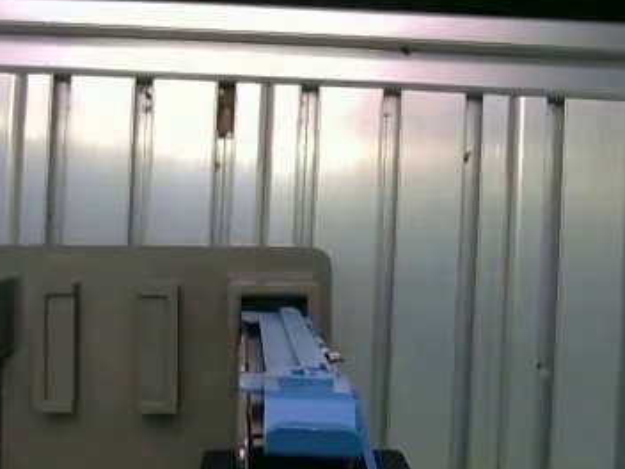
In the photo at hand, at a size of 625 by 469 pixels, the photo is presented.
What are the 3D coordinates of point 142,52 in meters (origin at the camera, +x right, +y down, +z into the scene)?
(-0.082, -0.088, 0.332)

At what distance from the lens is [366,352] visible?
0.343 metres

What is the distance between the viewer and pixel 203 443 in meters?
0.326

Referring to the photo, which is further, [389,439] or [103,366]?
[389,439]

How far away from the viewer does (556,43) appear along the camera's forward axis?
347 millimetres

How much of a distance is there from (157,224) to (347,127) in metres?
0.103

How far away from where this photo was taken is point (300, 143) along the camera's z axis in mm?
341

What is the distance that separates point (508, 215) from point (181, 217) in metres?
0.158

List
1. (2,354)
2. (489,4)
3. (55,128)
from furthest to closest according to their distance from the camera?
(489,4)
(55,128)
(2,354)

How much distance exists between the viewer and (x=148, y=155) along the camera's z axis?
0.337 m

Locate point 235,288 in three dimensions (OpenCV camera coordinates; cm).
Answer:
(-3.3, 2.3, 30.2)

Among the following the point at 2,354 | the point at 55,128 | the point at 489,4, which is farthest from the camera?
the point at 489,4

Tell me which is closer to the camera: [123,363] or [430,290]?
[123,363]

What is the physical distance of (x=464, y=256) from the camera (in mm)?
349

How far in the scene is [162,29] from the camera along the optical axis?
331mm

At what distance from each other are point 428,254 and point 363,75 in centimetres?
9.2

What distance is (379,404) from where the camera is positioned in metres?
0.346

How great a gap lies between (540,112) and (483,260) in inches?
3.03

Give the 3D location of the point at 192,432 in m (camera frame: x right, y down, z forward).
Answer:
(-0.056, 0.092, 0.325)

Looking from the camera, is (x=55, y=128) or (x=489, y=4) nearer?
(x=55, y=128)

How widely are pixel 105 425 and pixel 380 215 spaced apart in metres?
0.163

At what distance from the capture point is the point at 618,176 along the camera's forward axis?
13.93 inches

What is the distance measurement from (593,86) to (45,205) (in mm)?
271
